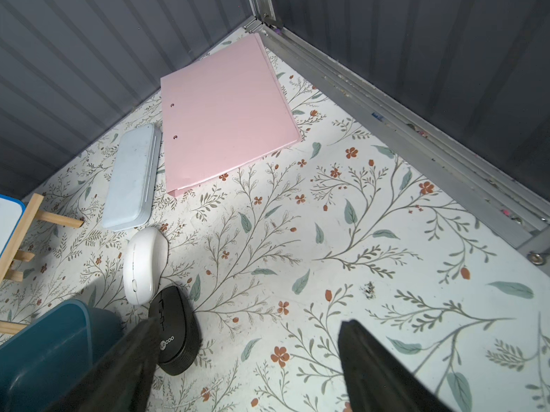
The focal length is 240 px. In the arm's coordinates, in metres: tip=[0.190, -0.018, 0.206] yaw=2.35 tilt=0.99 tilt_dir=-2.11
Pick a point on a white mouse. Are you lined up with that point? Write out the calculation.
White mouse: at (145, 260)
Spot straight below the gripper: (315, 331)
Gap right in the picture ≈ -0.234 m
Gap up in the picture ≈ 0.085 m
Picture right, in the arm's axes = (cos(yaw), sin(yaw)) = (cos(2.35), sin(2.35)) = (-0.703, 0.711)
Picture up, in the arm's axes = (-sin(yaw), cos(yaw)) = (-0.711, -0.703)
Move = gap right × picture right + gap up × picture up = -0.234 × (-0.703, 0.711) + 0.085 × (-0.711, -0.703) = (0.104, -0.226) m
New position = tip + move = (0.190, -0.018) + (0.104, -0.226) = (0.294, -0.244) m
Length of the move = √(0.104² + (-0.226)²) = 0.249 m
Lined up (within 0.02 m)? 0.249 ≥ 0.02, so no
